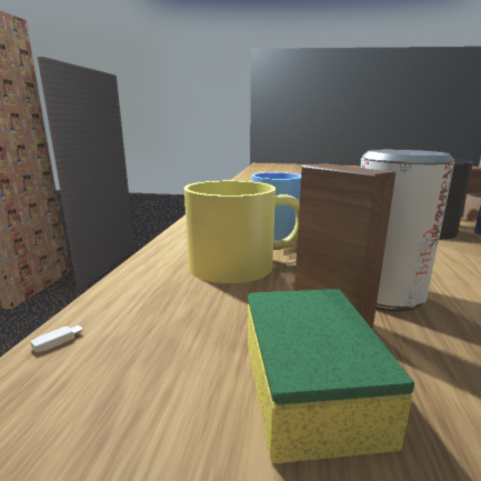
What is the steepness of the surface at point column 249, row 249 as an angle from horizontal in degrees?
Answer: 90°
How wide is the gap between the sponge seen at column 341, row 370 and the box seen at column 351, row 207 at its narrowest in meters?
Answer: 0.010 metres
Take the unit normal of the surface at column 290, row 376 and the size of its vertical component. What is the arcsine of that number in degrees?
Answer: 90°
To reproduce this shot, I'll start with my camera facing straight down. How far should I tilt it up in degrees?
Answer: 72°
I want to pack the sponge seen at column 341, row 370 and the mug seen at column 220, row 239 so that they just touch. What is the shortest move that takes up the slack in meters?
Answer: 0.101 metres
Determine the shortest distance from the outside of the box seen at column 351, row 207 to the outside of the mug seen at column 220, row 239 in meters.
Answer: 0.063 metres
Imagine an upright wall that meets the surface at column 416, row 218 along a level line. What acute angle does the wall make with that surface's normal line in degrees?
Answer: 90°
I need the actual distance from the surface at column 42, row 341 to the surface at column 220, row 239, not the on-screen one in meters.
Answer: 0.158 metres
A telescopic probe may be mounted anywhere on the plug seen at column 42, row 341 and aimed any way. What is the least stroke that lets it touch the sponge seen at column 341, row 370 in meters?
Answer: 0.117 metres
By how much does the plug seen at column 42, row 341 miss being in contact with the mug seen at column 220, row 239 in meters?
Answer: 0.121 metres
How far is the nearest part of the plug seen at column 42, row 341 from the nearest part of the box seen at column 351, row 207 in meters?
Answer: 0.158 metres
